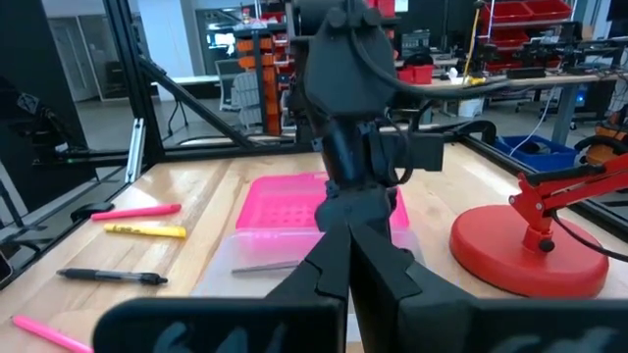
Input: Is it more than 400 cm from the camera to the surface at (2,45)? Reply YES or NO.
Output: NO
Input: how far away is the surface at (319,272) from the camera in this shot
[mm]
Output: About 68 mm from the camera.
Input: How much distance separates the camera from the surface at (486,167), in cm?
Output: It's 60.0 cm away.
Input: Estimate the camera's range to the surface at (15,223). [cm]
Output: That's 211.8 cm.
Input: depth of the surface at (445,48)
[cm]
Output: The camera is 371.6 cm from the surface at (445,48).
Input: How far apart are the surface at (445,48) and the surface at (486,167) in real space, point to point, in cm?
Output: It's about 366.7 cm.
